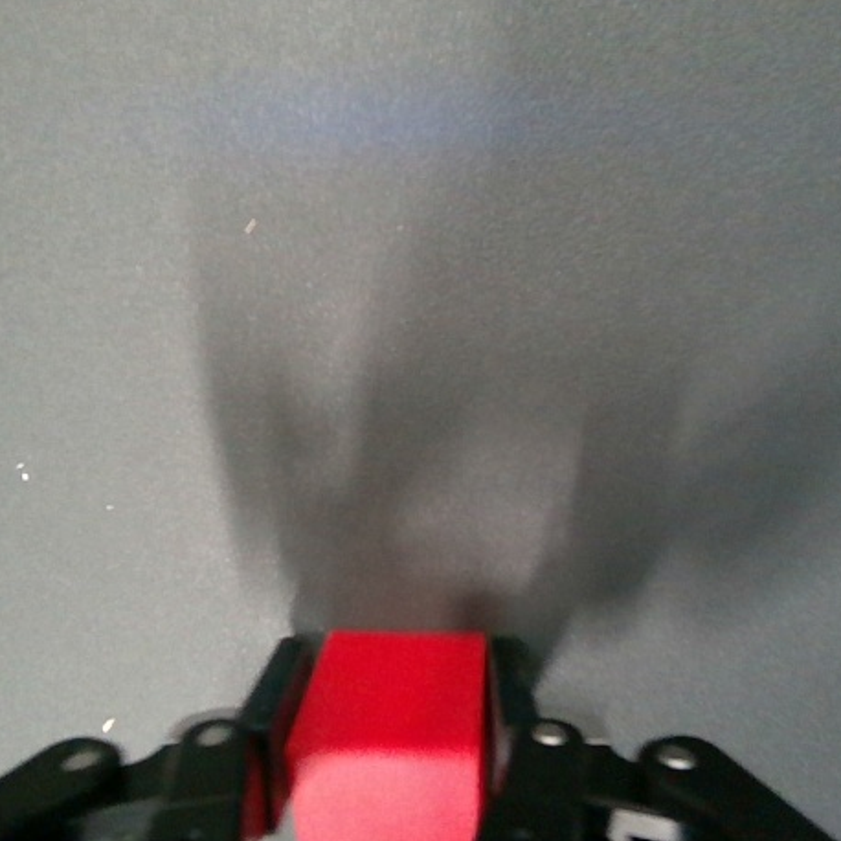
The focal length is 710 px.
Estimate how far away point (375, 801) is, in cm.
12.3
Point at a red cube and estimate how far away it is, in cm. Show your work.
Location: (386, 729)
Endpoints: (283, 751), (488, 757)
Span in pixels = sqrt((488 - 283)**2 + (757 - 751)**2) = 205 px
Actual span ~ 3.6 cm
Distance from the camera = focal length * actual span / span in pixels = 710 * 3.6 / 205 = 12.5 cm
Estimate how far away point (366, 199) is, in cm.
12.5
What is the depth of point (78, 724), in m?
0.170
